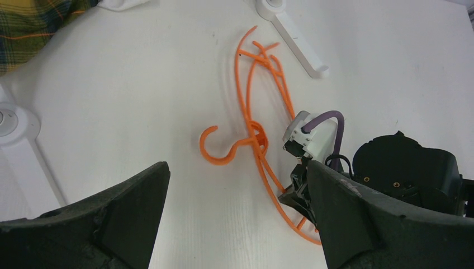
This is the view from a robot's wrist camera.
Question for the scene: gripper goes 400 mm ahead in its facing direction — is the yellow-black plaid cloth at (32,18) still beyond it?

no

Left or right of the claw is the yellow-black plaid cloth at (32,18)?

left

